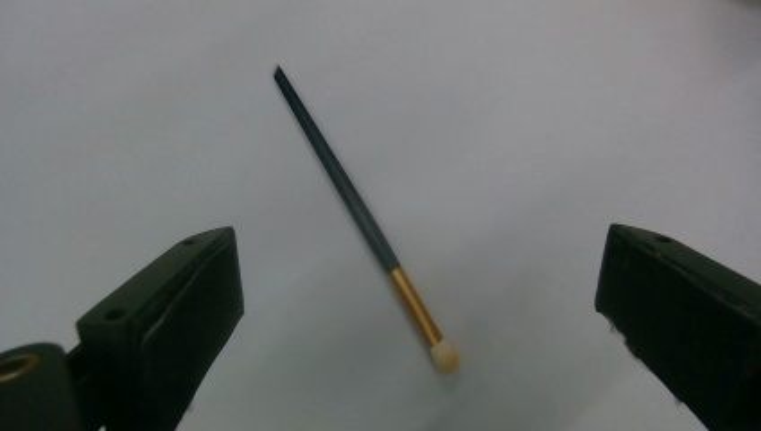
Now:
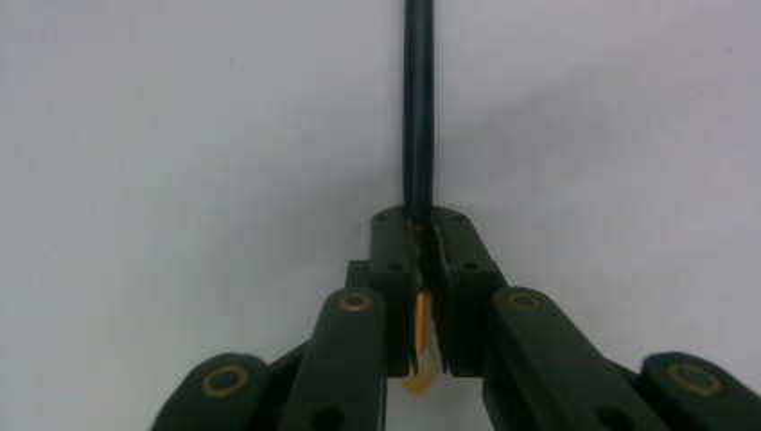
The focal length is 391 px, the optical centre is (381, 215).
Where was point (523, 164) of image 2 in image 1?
[453, 217]
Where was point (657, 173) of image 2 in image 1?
[533, 207]
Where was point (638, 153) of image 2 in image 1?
[517, 198]
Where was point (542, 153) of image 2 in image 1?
[463, 209]
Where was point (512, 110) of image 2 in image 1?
[438, 189]
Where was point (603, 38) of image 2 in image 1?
[478, 142]
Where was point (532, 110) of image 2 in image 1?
[450, 187]
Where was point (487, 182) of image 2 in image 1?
[435, 232]
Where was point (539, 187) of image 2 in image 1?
[466, 229]
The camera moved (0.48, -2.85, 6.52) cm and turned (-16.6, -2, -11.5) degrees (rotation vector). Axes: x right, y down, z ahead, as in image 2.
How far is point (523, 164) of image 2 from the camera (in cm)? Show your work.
Match in image 1: (453, 217)
Lens distortion: small
Without the rotation = (453, 217) rotated by (16.6, 2, 11.5) degrees = (480, 118)
Parallax in y = 118 - 164 = -46 px
Pixels from centre = 118 - 215 = -97 px
Depth = (focal length · move down - pixels from centre · move ahead) / parallax = (391 · (-2.85) - (-97) · 6.52) / (-46) = (-1114.35 - (-632.44)) / (-46) = -481.91 / (-46) = 10.5 cm
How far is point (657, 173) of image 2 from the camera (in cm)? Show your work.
Match in image 1: (533, 207)
Lens distortion: small
Without the rotation = (533, 207) rotated by (16.6, 2, 11.5) degrees = (565, 124)
Parallax in x = 565 - 657 = -92 px
Pixels from centre = 565 - 381 = 184 px
Depth = (focal length · move right - pixels from centre · move ahead) / parallax = (391 · 0.48 - 184 · 6.52) / (-92) = (187.68 - 1199.68) / (-92) = -1012 / (-92) = 11.0 cm
